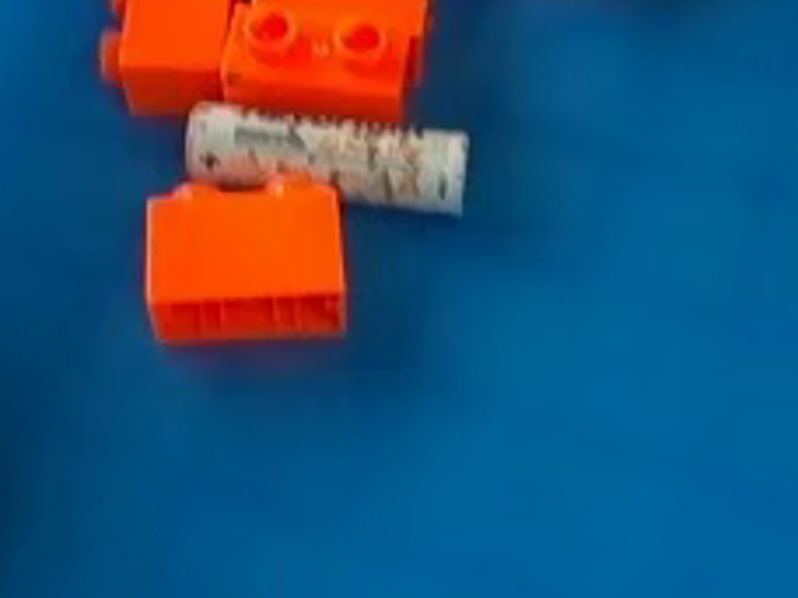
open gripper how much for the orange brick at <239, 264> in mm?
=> approximately 29 millimetres
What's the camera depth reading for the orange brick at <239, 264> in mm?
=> approximately 205 millimetres
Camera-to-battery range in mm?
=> approximately 218 millimetres
